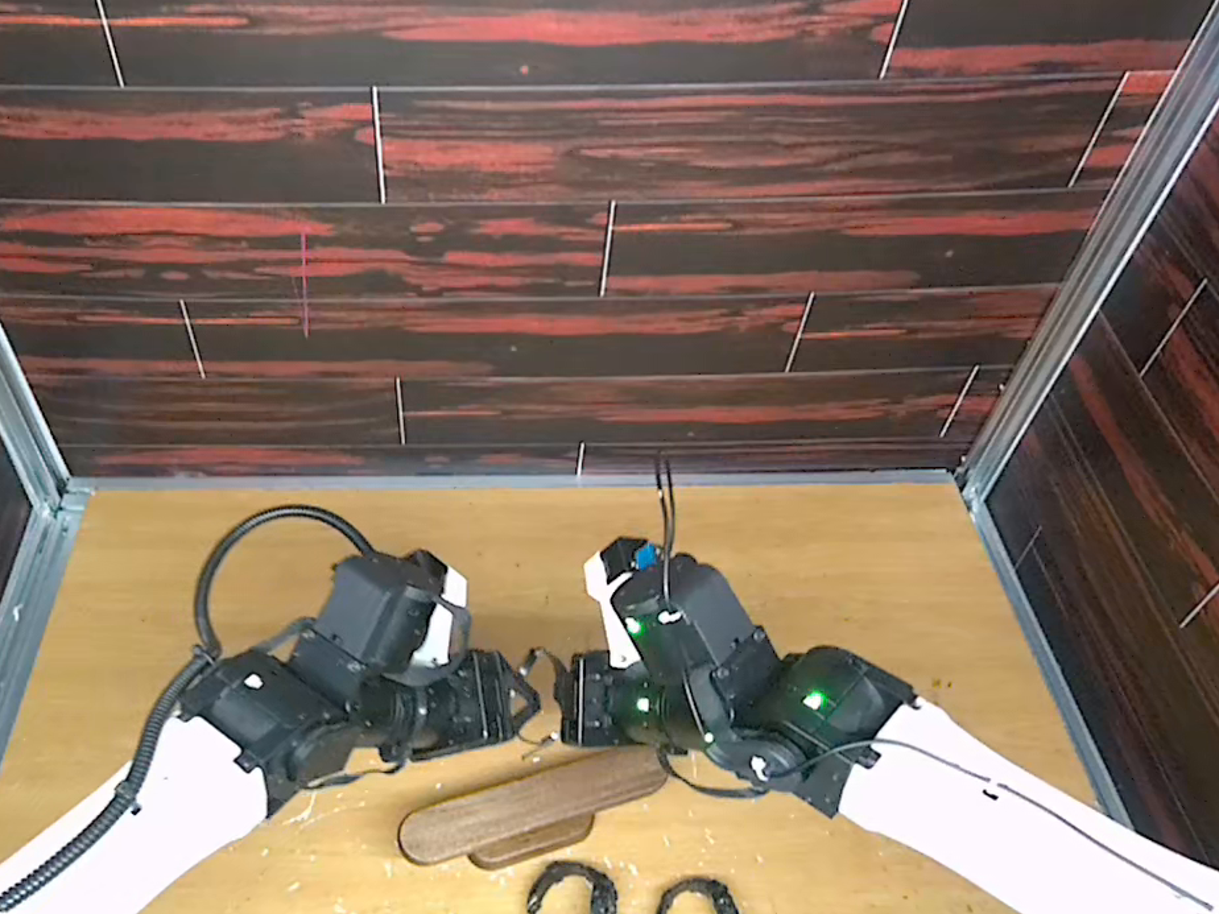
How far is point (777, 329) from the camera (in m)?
1.07
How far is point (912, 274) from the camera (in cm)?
102.3
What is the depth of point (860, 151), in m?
0.91
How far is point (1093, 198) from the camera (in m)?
0.94
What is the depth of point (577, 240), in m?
0.97
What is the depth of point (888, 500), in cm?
121.6
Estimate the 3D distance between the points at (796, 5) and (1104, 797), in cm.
83.1
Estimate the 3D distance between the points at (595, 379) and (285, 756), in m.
0.73
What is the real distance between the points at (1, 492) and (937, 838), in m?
1.08
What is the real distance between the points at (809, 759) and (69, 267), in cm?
88.0
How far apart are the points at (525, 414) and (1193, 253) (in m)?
0.67
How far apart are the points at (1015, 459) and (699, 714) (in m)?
0.86
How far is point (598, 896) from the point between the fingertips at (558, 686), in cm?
21.3
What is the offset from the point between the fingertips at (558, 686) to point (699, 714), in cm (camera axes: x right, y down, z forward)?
6.3, -0.7, -20.5
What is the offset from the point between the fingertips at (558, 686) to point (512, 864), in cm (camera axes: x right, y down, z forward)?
-3.0, 18.2, 13.5
